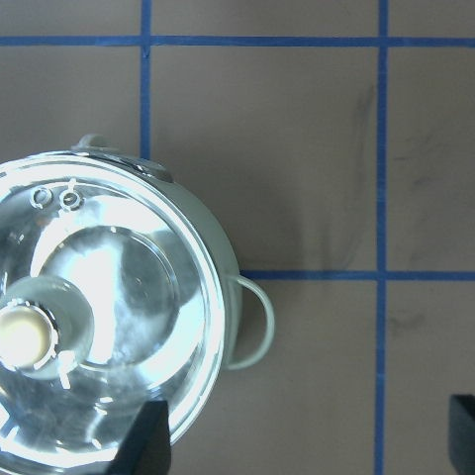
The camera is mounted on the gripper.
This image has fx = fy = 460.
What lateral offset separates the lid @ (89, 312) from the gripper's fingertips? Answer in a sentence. That's 14.6 cm to the left.
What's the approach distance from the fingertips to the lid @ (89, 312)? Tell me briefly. Around 17.5 cm forward.
